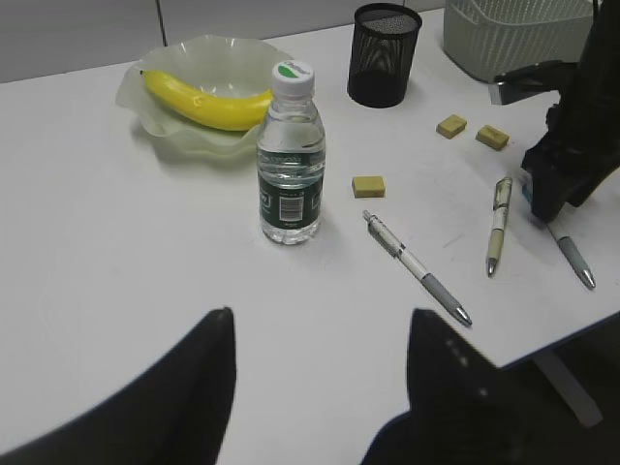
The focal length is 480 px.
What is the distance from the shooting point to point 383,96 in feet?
1.99

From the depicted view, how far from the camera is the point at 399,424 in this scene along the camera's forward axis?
1.129 feet

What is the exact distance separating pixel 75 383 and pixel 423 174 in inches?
15.24

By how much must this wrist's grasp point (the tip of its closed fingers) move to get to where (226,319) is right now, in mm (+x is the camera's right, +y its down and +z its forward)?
(-22, -11, -11)

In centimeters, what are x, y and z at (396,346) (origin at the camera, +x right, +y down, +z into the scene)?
(7.0, 10.7, 38.6)

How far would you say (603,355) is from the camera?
1140 mm

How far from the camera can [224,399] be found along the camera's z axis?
0.353 feet

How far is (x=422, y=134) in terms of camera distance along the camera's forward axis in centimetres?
58.4

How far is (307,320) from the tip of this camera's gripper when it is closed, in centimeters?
28.4

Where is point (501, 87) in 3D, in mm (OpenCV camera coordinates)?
(172, -113, 431)

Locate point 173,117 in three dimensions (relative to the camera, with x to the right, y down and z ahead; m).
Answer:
(-0.165, -0.116, 0.577)

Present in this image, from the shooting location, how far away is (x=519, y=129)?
23.59 inches

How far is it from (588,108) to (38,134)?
22.14 inches

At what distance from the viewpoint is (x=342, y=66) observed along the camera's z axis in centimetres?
68.9

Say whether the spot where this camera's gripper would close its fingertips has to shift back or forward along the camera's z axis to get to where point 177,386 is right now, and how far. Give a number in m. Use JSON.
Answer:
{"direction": "back", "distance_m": 0.038}

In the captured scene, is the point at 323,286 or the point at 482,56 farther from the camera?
the point at 482,56

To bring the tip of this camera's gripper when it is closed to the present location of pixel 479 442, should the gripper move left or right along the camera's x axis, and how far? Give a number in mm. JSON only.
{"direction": "right", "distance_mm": 23}

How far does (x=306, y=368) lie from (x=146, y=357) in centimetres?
12.4

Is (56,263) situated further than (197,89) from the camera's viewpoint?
No

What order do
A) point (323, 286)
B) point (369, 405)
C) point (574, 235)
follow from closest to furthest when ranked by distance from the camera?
point (369, 405) < point (323, 286) < point (574, 235)

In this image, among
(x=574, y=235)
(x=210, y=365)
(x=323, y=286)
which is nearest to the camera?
(x=210, y=365)

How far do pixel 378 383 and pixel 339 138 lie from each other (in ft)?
1.00

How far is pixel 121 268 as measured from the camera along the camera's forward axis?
0.43 metres

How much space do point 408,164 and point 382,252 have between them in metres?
0.14

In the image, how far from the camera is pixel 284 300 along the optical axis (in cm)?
41.1

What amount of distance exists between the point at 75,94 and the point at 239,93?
20.7 cm

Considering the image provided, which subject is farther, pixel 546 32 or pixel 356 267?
pixel 546 32
